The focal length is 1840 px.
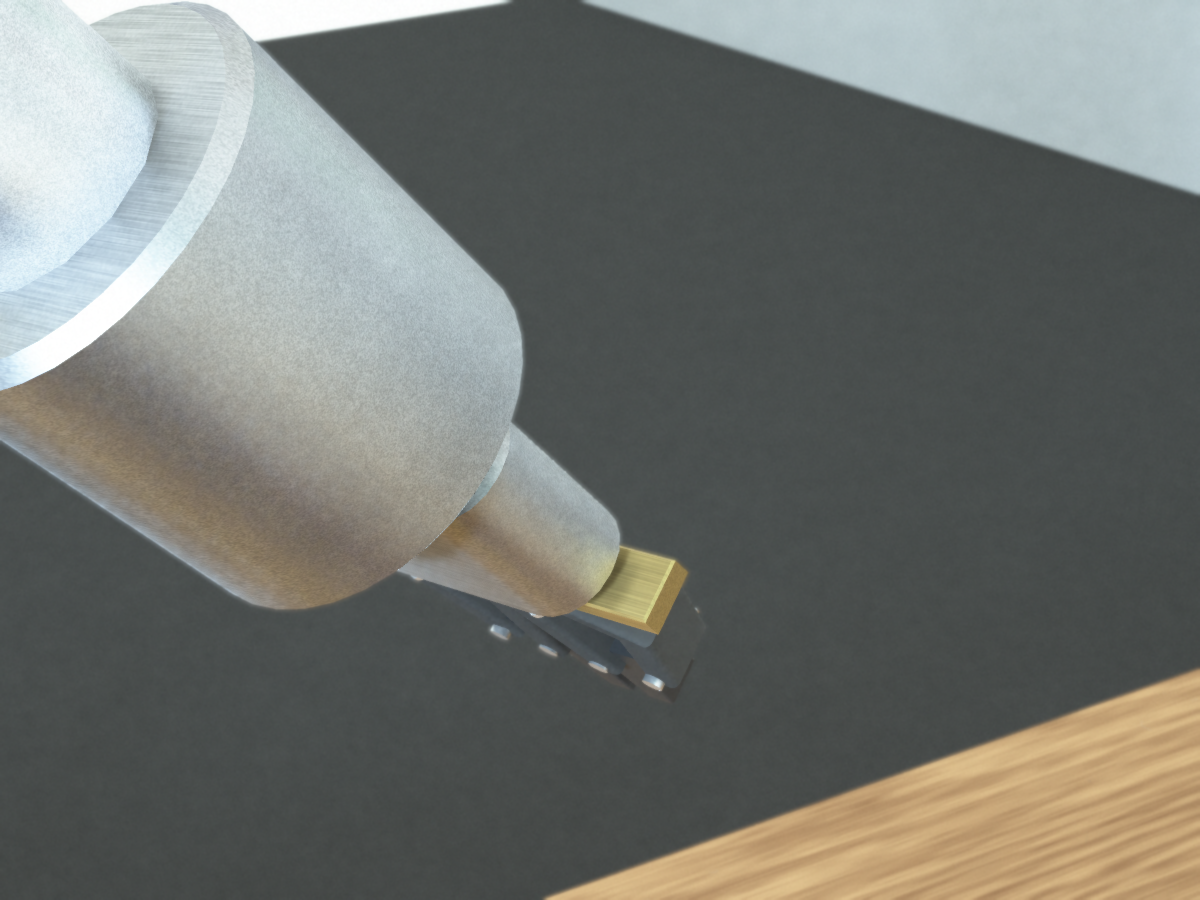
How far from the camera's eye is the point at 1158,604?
2.40 m

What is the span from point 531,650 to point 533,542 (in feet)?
6.64

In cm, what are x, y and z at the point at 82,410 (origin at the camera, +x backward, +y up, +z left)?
(-26.8, 0.6, 7.5)

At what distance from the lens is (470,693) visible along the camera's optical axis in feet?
7.43

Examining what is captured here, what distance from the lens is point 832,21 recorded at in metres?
4.16

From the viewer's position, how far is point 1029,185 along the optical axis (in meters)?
3.64

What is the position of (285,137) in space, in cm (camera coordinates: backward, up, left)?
(-27.3, 4.6, 4.7)

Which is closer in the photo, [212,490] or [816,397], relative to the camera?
[212,490]

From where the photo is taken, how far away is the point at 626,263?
11.031 feet

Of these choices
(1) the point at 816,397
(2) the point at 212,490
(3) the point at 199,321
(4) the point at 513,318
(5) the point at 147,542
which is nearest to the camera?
(3) the point at 199,321

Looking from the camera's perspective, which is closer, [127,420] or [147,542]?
[127,420]

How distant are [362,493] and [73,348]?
0.06 metres

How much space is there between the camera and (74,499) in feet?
8.80

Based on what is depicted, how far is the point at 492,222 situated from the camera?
354.1 centimetres

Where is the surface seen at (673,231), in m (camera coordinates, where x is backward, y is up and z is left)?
(-3.484, 0.414, -0.139)

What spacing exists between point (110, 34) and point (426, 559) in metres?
0.11

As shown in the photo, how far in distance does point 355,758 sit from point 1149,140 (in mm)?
2233

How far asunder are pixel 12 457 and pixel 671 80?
6.523ft

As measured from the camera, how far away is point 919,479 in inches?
105.52

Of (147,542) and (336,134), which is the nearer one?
(336,134)

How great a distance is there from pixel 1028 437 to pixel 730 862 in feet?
6.54

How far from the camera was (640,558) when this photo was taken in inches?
13.67

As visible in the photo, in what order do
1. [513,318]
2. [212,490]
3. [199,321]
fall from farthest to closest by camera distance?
[513,318] → [212,490] → [199,321]
